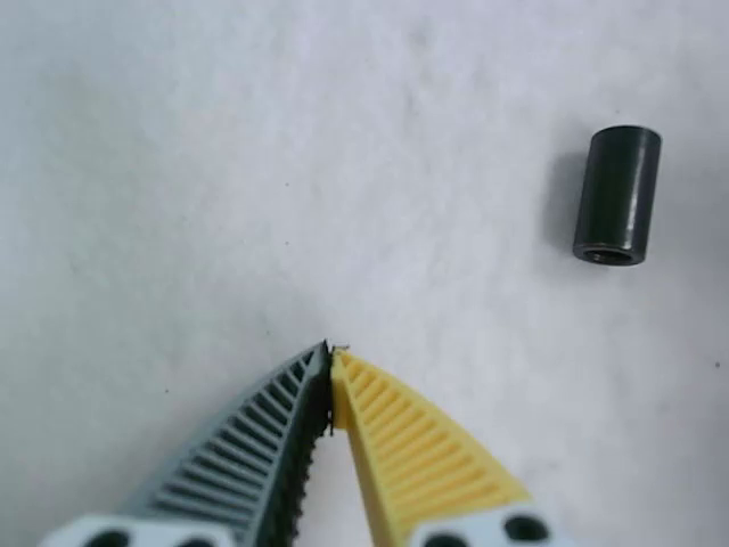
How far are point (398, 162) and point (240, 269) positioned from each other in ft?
0.189

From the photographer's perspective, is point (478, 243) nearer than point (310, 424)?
No

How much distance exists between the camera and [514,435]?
141 mm

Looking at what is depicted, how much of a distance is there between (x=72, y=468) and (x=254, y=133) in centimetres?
11.2

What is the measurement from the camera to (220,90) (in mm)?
165

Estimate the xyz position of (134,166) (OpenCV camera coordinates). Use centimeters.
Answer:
(-7.3, -3.5, 16.3)

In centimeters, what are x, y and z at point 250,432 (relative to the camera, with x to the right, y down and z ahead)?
(-2.2, 2.9, 9.7)

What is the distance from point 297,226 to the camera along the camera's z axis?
0.155 meters

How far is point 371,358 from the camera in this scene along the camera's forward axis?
0.482 ft

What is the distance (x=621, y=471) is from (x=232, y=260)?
4.85 inches

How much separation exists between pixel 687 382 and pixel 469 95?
0.103 meters

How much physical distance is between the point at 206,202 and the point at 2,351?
0.249ft

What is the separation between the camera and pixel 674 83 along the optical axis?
6.09 inches

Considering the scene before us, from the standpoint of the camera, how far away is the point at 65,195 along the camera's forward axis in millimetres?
163

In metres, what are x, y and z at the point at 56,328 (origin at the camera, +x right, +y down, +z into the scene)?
(-0.093, 0.016, 0.156)

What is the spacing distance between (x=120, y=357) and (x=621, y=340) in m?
0.144

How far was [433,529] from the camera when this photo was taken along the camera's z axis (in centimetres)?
7.4

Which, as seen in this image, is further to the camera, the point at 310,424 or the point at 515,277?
the point at 515,277

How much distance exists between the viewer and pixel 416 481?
86mm

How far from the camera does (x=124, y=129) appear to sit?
166mm
